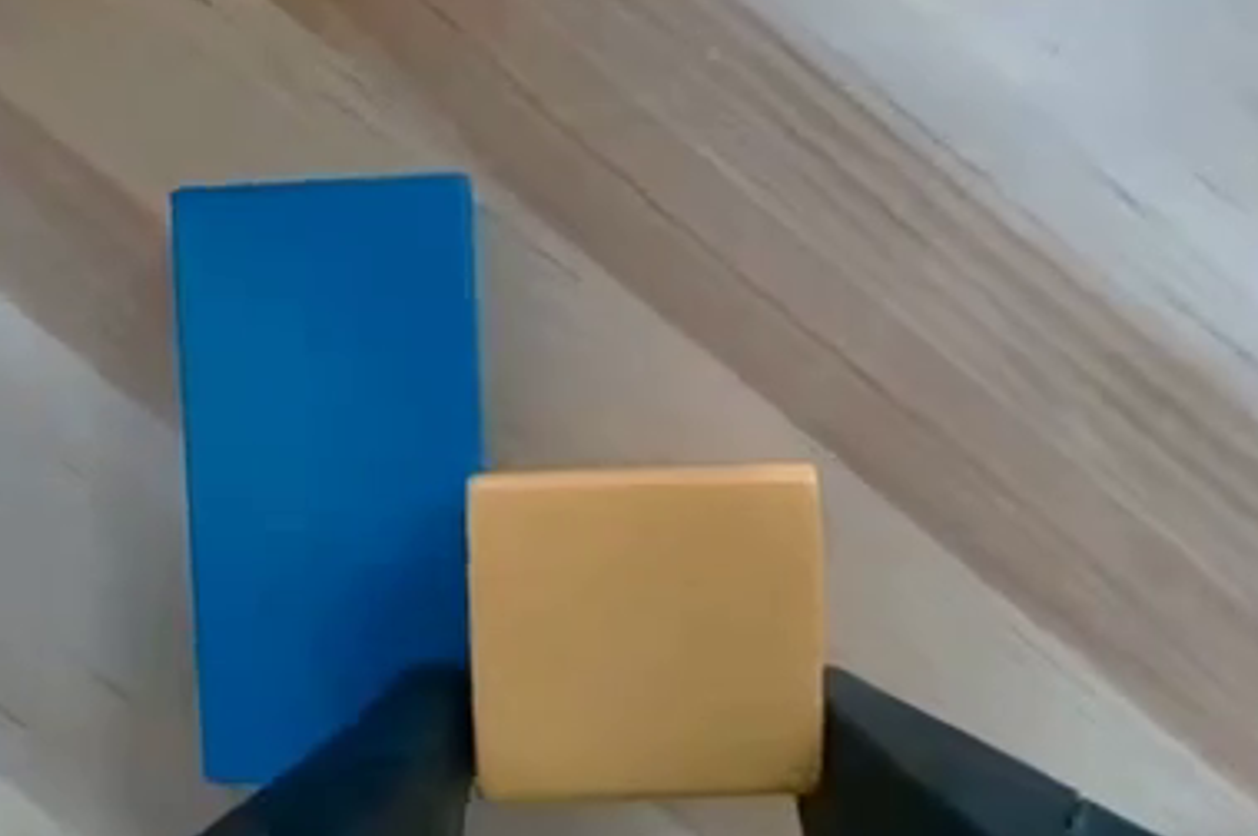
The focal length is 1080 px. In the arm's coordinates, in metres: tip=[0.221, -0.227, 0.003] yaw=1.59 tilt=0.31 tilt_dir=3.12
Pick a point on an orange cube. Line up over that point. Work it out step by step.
Orange cube: at (642, 631)
Spot straight below the gripper: (642, 708)
Offset right in the picture ≈ -0.002 m
Offset up in the picture ≈ 0.011 m
Picture right, in the arm's axes = (cos(yaw), sin(yaw)) = (cos(1.59), sin(1.59)) = (-0.019, 1.000)
Picture up, in the arm's axes = (-sin(yaw), cos(yaw)) = (-1.000, -0.019)
Move = offset right · picture right + offset up · picture up = -0.002 · (-0.019, 1.000) + 0.011 · (-1.000, -0.019) = (-0.011, -0.002) m
Goal = tip + move = (0.221, -0.227) + (-0.011, -0.002) = (0.210, -0.229) m
Length of the move = √((-0.011)² + (-0.002)²) = 0.011 m
Lined up before the move (within 0.02 m)? 0.011 < 0.02, so yes
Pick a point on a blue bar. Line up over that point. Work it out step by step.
Blue bar: at (326, 469)
Spot straight below the gripper: (642, 708)
Offset right in the picture ≈ -0.031 m
Offset up in the picture ≈ 0.025 m
Picture right, in the arm's axes = (cos(yaw), sin(yaw)) = (cos(1.59), sin(1.59)) = (-0.019, 1.000)
Picture up, in the arm's axes = (-sin(yaw), cos(yaw)) = (-1.000, -0.019)
Move = offset right · picture right + offset up · picture up = -0.031 · (-0.019, 1.000) + 0.025 · (-1.000, -0.019) = (-0.024, -0.031) m
Goal = tip + move = (0.221, -0.227) + (-0.024, -0.031) = (0.197, -0.258) m
Length of the move = √((-0.024)² + (-0.031)²) = 0.039 m
Lined up before the move (within 0.02 m)? 0.039 ≥ 0.02, so no
